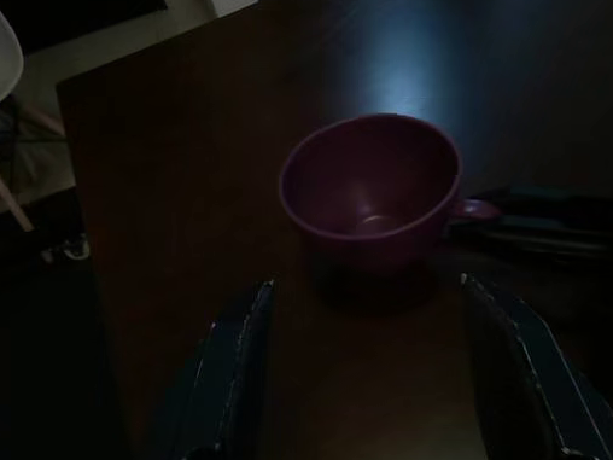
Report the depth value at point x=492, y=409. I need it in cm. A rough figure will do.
9 centimetres
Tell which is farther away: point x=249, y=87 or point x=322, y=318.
point x=249, y=87
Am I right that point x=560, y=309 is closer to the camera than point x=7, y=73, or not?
yes
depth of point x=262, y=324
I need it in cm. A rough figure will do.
9 centimetres
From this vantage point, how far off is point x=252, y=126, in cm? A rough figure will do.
40 centimetres
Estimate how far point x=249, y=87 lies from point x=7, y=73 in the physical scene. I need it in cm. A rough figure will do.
97 centimetres
